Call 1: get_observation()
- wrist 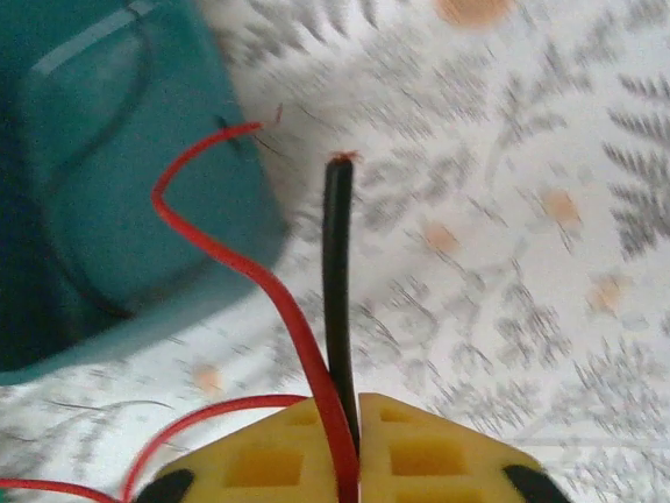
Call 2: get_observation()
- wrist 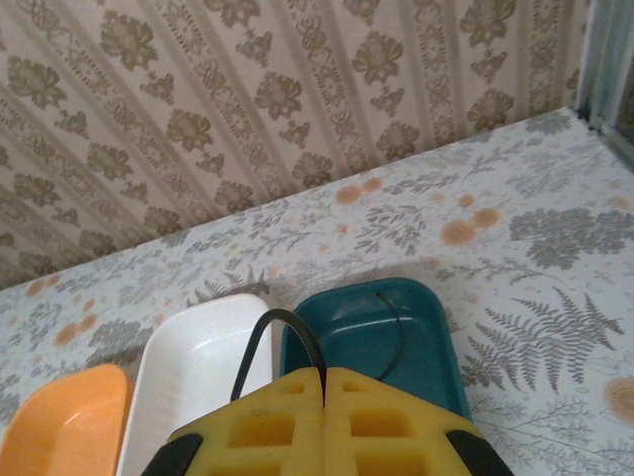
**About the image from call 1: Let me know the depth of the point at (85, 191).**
I'd estimate 11.1 inches.

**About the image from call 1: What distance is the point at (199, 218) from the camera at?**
I'd estimate 10.1 inches.

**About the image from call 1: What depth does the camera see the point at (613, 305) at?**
Maybe 7.7 inches.

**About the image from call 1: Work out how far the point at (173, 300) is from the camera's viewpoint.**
Close to 7.0 inches.

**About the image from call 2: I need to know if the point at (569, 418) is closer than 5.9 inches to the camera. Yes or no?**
No.

